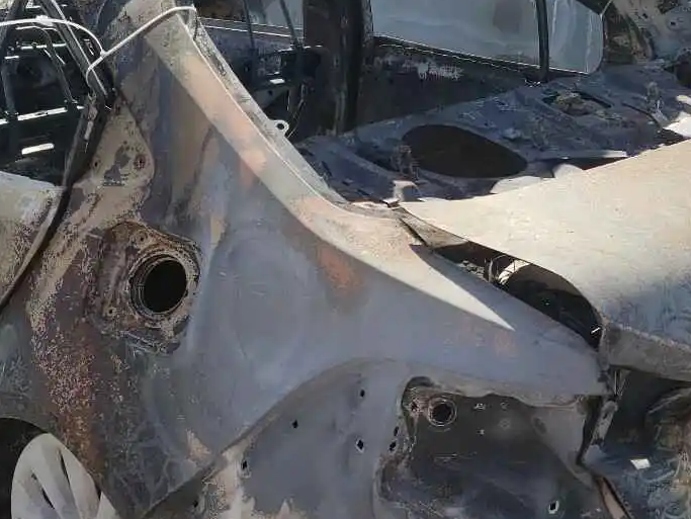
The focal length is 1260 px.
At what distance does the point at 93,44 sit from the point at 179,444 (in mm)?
867

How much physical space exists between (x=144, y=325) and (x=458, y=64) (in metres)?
2.10

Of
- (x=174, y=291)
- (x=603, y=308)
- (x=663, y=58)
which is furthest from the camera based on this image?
(x=663, y=58)

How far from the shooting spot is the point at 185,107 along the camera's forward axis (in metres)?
2.43

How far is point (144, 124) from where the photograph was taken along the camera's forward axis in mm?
2472

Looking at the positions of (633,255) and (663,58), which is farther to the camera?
(663,58)

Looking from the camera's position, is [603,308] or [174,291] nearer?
[603,308]

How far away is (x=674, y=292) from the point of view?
210cm

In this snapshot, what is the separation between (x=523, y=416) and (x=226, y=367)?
0.53 meters

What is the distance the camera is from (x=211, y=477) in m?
2.28

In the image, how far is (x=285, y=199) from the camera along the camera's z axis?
226 centimetres

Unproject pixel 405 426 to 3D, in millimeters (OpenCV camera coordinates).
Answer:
(99, 279, 2102)

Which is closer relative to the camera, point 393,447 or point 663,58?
point 393,447

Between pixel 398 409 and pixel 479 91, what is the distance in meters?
2.21

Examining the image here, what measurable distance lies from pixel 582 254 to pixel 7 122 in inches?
80.9

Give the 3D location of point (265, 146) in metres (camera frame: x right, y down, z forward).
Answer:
(-0.15, -0.21, 2.34)

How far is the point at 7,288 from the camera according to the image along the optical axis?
2635 millimetres

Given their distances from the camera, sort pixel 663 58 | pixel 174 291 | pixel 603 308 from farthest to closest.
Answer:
pixel 663 58, pixel 174 291, pixel 603 308

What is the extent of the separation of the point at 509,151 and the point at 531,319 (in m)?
1.06

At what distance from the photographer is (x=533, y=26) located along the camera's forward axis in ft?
16.9

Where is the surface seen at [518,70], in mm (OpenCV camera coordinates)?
(554, -606, 4121)

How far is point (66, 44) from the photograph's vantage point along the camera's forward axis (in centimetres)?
268

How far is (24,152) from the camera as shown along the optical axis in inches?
140
